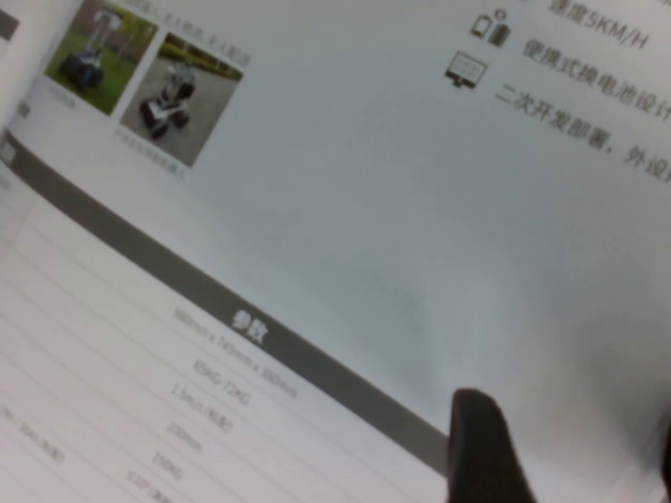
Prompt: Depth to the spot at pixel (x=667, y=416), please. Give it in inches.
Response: 5 in

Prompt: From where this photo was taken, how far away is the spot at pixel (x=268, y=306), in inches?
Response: 6 in

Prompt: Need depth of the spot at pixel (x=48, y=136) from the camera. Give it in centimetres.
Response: 18 cm

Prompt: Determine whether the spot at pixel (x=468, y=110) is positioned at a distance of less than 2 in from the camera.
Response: nope

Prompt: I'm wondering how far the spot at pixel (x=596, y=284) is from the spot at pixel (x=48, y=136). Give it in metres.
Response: 0.15 m

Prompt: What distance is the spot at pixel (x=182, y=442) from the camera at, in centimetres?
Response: 15 cm

